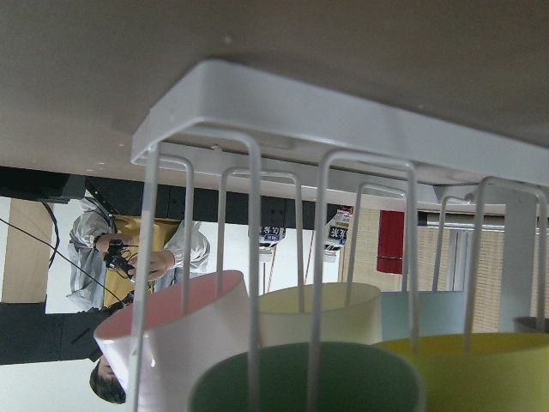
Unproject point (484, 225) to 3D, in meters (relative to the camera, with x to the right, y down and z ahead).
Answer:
(0.313, 0.025, 0.596)

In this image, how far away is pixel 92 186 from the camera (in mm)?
513

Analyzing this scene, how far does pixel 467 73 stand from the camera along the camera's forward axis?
3.41 inches

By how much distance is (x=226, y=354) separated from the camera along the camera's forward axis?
0.584 feet

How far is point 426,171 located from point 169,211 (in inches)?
15.56

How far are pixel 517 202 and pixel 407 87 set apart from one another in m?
0.192

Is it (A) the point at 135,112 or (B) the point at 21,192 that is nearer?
(A) the point at 135,112

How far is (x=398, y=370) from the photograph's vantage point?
13.6 centimetres

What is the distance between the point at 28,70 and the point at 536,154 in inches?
6.68

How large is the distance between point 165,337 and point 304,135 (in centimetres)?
11.0

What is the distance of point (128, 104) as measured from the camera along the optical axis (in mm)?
139

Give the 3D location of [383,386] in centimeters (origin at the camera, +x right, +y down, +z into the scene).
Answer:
(3.8, 6.3, 14.0)

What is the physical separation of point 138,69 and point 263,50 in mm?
38

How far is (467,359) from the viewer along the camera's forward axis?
0.450 ft

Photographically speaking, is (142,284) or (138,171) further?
(138,171)

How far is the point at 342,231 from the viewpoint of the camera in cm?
80.9

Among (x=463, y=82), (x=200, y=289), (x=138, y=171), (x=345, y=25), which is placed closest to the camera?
(x=345, y=25)

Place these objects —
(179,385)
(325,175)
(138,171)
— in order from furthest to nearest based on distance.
1. (138,171)
2. (179,385)
3. (325,175)

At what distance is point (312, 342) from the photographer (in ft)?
0.431

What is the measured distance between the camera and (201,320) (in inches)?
6.71

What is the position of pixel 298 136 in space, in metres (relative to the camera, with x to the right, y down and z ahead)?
(0.006, -0.018, 0.099)

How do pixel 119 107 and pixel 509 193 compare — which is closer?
pixel 119 107

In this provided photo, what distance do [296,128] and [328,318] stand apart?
4.80 inches
